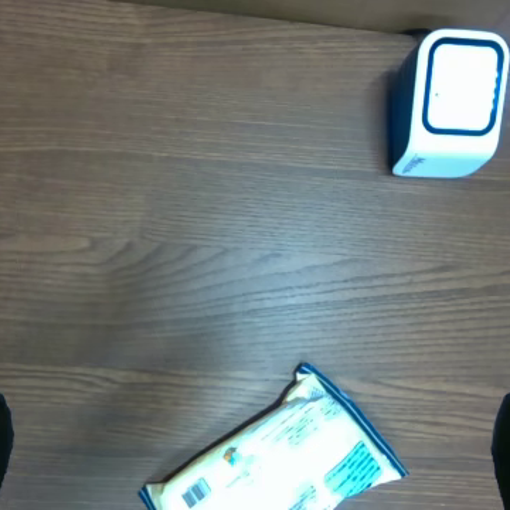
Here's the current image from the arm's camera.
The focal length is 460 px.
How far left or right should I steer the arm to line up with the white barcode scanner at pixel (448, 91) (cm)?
Right: 18.5 centimeters.
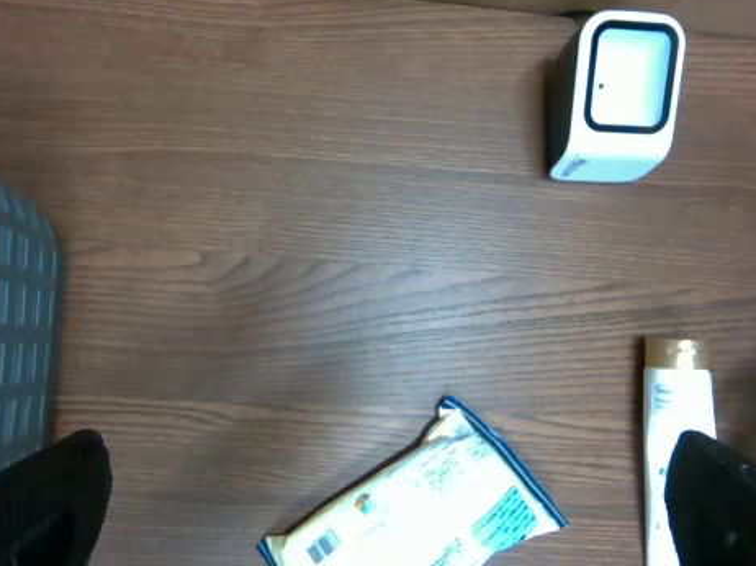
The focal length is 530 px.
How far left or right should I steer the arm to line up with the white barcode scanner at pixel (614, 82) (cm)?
Right: 18.5 centimeters.
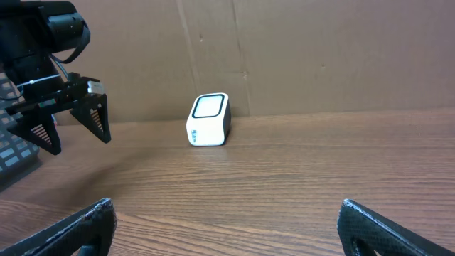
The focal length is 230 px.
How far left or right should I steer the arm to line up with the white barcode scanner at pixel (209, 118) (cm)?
Left: 3.9 centimeters.
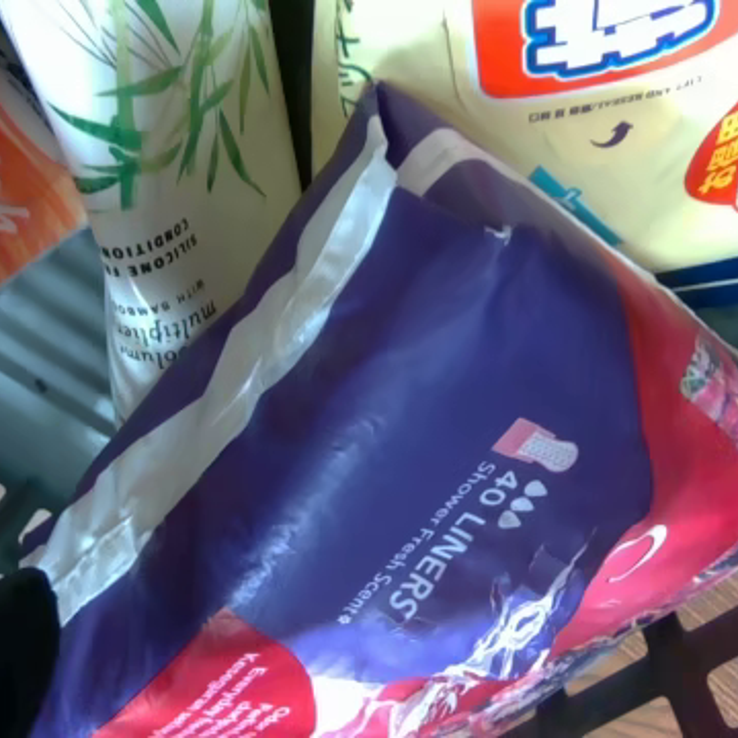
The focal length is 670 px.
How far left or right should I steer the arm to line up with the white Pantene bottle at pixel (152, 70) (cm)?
Left: 3.9 centimeters.
